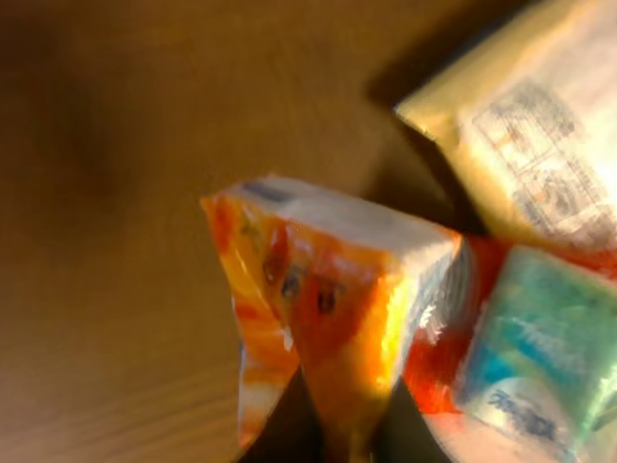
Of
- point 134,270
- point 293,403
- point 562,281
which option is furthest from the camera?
point 134,270

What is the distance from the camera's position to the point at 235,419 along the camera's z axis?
0.718 feet

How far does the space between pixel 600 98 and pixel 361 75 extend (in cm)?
10.4

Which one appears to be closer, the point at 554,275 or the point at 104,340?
the point at 554,275

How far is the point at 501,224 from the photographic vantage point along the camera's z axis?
0.188 m

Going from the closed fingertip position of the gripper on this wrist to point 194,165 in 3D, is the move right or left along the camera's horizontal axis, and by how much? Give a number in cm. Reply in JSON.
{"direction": "left", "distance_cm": 5.8}

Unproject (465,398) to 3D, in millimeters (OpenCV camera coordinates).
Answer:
(66, 70, 169)

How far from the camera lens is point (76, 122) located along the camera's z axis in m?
0.178

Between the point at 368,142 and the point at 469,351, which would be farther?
the point at 368,142

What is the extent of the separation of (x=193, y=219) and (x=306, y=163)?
5.7cm

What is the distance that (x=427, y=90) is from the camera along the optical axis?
7.08 inches

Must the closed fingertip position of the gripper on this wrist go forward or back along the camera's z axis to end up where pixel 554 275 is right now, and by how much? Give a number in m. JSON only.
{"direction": "forward", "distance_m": 0.058}

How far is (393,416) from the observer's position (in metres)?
0.066

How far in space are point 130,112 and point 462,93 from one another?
141 mm

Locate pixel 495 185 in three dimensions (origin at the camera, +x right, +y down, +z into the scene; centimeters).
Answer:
(8.3, -2.0, 17.8)

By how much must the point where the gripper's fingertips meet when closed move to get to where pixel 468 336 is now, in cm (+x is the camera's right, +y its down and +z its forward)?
(6.2, 1.1, 8.1)

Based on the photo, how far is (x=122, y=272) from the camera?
0.637 ft

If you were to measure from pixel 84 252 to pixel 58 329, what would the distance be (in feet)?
0.123

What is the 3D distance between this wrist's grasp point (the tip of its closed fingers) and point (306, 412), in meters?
0.026

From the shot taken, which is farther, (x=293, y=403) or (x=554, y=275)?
(x=554, y=275)

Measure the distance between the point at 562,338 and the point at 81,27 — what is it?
223 millimetres

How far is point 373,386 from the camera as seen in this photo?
6.6 centimetres

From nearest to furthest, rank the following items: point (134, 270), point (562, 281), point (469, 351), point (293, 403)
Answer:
point (293, 403), point (562, 281), point (469, 351), point (134, 270)

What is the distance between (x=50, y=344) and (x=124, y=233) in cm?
6.0

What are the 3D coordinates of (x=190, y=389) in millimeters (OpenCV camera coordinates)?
(-58, 78, 212)

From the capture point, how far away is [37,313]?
0.192 meters

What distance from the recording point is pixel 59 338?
19.6cm
